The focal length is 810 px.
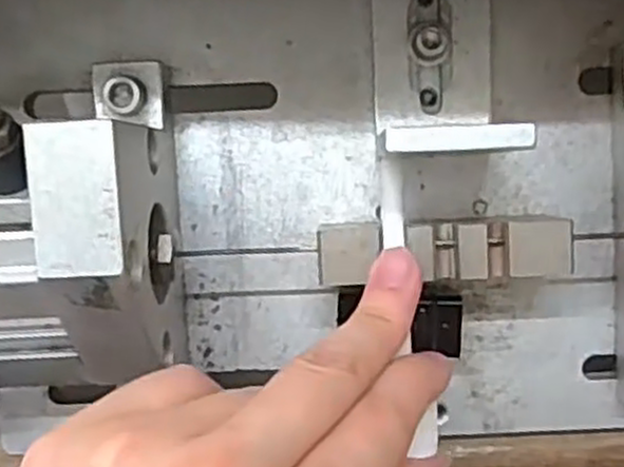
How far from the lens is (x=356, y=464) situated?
16.2 centimetres

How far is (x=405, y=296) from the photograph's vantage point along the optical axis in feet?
0.69

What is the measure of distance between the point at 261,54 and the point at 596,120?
4.15 inches

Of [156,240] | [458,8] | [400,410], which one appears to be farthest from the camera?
[458,8]

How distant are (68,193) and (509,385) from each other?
0.486 ft

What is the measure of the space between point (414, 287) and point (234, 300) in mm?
68

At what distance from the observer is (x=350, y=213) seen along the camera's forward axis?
0.25 meters

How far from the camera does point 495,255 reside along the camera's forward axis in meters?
0.22

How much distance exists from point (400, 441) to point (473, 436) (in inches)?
3.60

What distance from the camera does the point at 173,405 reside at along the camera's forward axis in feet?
0.59

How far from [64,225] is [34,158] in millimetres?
16

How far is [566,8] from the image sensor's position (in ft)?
0.81

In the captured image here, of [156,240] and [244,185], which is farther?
[244,185]

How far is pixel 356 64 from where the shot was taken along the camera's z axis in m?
0.25

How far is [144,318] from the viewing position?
8.16 inches

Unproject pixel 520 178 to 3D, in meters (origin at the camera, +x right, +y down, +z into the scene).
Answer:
(0.065, -0.017, 0.250)

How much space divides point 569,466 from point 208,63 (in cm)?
17.4

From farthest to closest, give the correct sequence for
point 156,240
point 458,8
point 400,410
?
point 458,8 → point 156,240 → point 400,410

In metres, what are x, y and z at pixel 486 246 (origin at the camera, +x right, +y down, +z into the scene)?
(0.048, 0.003, 0.220)

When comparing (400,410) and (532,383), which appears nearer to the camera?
(400,410)

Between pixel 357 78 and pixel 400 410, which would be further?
pixel 357 78

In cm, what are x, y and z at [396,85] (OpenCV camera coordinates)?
(2.5, -4.4, 24.3)

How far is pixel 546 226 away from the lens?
0.22 m
